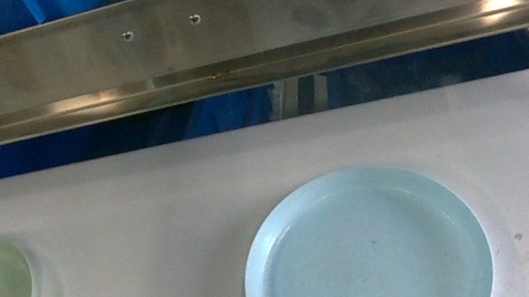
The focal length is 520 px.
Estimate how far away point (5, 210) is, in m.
0.564
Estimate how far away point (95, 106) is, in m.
0.454
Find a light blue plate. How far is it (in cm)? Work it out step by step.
Pixel: (365, 243)
Edge pixels: (246, 273), (491, 259)
Size in the image = sqrt((491 - 246)^2 + (273 - 259)^2) = 245 px
Actual size: about 18.1 cm
Distance = focal length * actual size / size in the image = 520 * 18.1 / 245 = 38.4 cm
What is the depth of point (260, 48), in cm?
40.7
